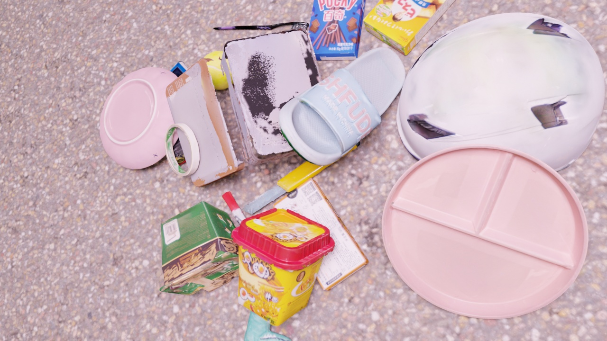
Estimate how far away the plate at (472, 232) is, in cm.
53.3
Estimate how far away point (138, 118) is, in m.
0.751
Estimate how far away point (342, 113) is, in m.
0.561
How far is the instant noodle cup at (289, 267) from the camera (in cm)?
59.6
